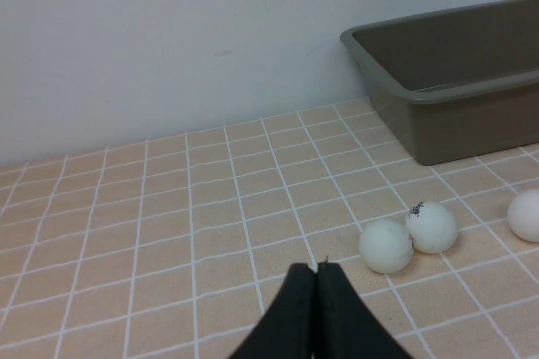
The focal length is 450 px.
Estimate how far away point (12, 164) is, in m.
0.54
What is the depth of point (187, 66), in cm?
53.5
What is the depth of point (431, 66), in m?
0.58
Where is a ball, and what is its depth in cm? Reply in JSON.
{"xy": [536, 216], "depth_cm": 32.9}
